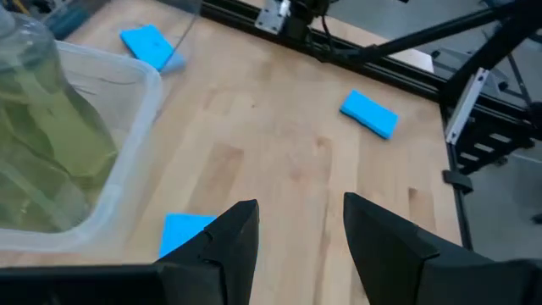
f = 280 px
Please verify whether the lens is less than 0.8m from the spot at (442,97). (yes/no)
Yes.
Less than 0.67m from the camera: is that where the spot at (500,219) is? (yes/no)
No.
Can you tell me whether the spot at (39,187) or the spot at (89,213) is closer to the camera? Tell me briefly.
It looks like the spot at (39,187) is nearer.
I need to know if the spot at (46,260) is closer than 0.6m to the camera. (yes/no)
Yes.
Identify the one closer to the camera: the spot at (169,241) or the spot at (291,199). Tell me briefly.
The closer one is the spot at (169,241).
Can you measure the spot at (291,199) to the spot at (169,241)? In metres, please. Tell me briefly.
About 0.173m.
Next, the distance between the spot at (89,213) and the spot at (442,97). In metres, please. Tell me briefly.
Around 0.686m, point to point.
